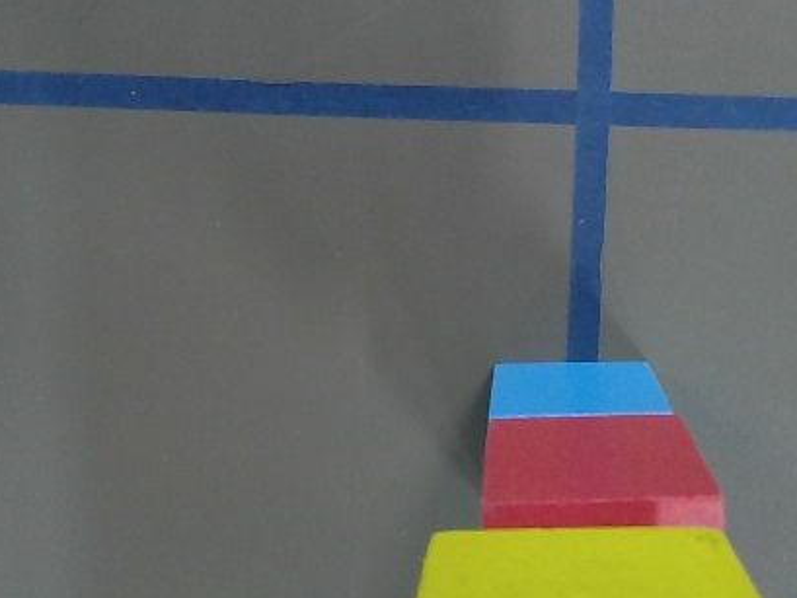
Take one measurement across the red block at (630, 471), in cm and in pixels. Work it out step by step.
Physical size ~ 4.9 cm
Opposite edges: (486, 470), (710, 472)
Size in the image = sqrt((710 - 486)**2 + (472 - 470)**2) = 224 px
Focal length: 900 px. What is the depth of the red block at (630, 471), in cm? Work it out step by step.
Depth = focal length * physical size / size in the image = 900 * 4.9 / 224 = 19.7 cm
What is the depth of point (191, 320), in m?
0.28
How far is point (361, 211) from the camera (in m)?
0.27
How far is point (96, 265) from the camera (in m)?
0.28
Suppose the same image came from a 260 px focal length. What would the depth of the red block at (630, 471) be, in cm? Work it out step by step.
Depth = focal length * physical size / size in the image = 260 * 4.9 / 224 = 5.7 cm
